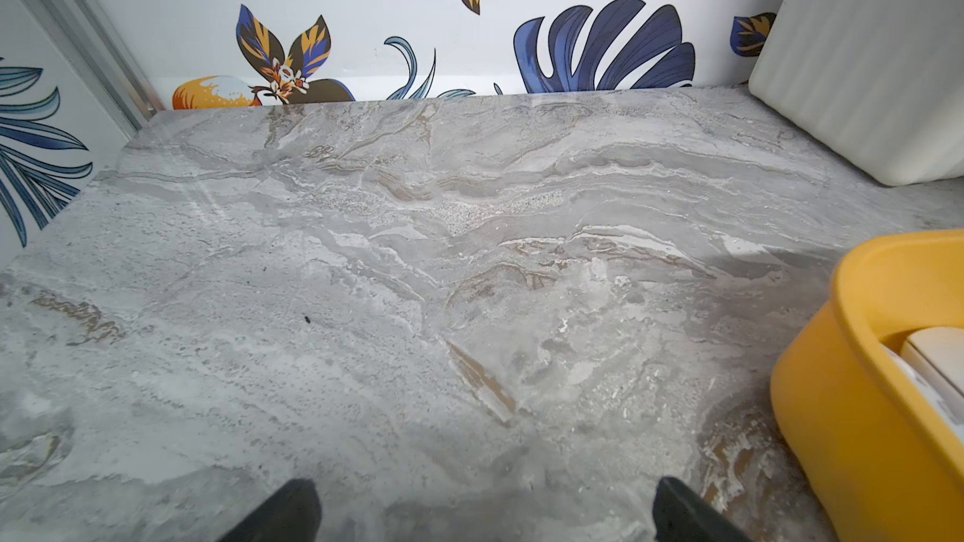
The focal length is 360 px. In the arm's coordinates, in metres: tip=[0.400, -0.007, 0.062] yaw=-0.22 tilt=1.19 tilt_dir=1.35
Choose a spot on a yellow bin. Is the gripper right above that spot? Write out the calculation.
Yellow bin: at (895, 475)
Going straight down, the gripper lands at: (487, 541)
Gap right in the image ≈ 0.121 m
Gap up in the image ≈ 0.009 m
Image right, in the arm's axes = (cos(yaw), sin(yaw)) = (cos(-0.22), sin(-0.22)) = (0.976, -0.218)
Image up, in the arm's axes = (-sin(yaw), cos(yaw)) = (0.218, 0.976)
Move = gap right · image right + gap up · image up = 0.121 · (0.976, -0.218) + 0.009 · (0.218, 0.976) = (0.120, -0.018) m
Target = tip + move = (0.400, -0.007) + (0.120, -0.018) = (0.520, -0.025) m
Distance to move = √(0.120² + (-0.018)²) = 0.121 m
Lined up (within 0.02 m)? 0.121 ≥ 0.02, so no
